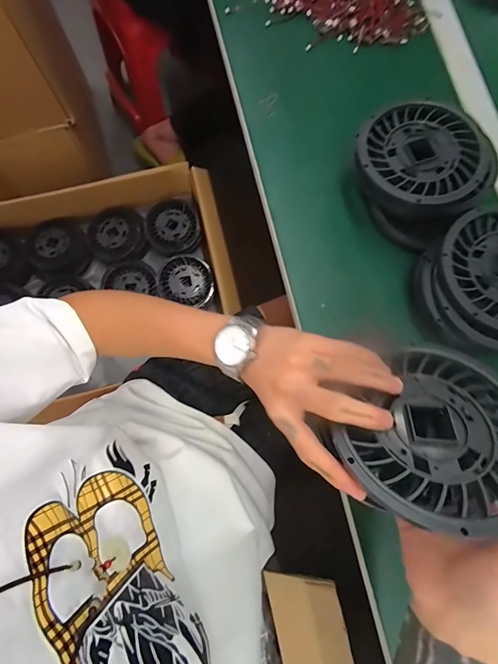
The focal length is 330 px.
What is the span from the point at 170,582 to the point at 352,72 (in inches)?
26.21

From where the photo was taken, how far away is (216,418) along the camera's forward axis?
1.606ft

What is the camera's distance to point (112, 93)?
4.454 feet

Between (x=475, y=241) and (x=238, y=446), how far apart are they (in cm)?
39.1

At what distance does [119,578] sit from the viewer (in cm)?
28.6

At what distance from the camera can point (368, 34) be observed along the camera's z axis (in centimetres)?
47.5

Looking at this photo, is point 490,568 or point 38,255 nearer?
point 490,568

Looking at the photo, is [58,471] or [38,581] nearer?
[38,581]

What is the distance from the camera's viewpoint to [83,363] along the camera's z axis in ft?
1.134

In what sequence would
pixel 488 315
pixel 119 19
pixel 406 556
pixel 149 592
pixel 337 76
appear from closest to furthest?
pixel 406 556 → pixel 149 592 → pixel 488 315 → pixel 337 76 → pixel 119 19

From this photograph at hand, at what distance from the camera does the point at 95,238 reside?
838 millimetres

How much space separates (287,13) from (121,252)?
1.891 ft

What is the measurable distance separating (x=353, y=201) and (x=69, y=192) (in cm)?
65.9

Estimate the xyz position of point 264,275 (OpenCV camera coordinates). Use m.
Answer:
(0.049, -0.179, 1.063)

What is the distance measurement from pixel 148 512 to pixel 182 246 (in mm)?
643

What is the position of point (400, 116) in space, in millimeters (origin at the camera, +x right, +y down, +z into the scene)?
(177, -252, 391)

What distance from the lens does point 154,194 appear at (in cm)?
83.2

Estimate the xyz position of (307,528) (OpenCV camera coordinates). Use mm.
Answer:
(121, 405, 688)

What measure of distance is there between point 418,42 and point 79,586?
74.1 cm

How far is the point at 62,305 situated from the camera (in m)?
0.338

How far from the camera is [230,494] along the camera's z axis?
0.426 metres

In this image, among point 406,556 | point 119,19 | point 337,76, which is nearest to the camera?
point 406,556

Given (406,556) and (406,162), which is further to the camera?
(406,162)
